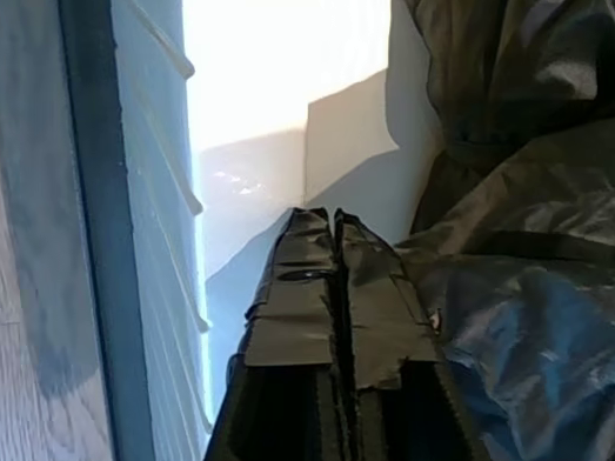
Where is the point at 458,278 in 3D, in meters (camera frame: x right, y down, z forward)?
(0.033, 0.011, 0.169)

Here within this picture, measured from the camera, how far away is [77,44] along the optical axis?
49.2 centimetres

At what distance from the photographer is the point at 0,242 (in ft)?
1.72

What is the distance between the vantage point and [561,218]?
0.18m

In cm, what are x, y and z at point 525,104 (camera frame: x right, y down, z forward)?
(5.6, -3.3, 20.5)

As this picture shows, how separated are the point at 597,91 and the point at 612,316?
6.6cm

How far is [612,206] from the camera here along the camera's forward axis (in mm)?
186

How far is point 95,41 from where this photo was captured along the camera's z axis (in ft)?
1.63

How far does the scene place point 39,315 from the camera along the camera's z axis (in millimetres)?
553

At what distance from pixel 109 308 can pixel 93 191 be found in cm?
9.5

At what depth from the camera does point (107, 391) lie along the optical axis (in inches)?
23.72

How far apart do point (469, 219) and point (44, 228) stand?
1.359 feet

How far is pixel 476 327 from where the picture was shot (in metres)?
0.17

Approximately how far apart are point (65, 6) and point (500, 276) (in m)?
0.40

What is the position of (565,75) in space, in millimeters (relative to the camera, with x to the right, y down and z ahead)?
(65, -39, 202)

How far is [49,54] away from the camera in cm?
49.1
